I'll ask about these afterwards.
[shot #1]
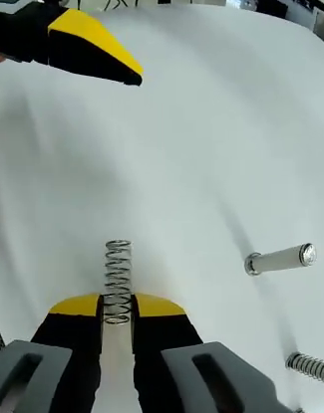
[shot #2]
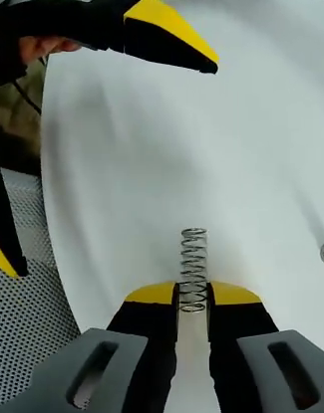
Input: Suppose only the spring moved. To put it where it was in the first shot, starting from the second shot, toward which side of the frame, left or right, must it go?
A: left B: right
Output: A
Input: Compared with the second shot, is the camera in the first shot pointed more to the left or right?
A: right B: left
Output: A
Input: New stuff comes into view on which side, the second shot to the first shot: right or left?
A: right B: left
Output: A
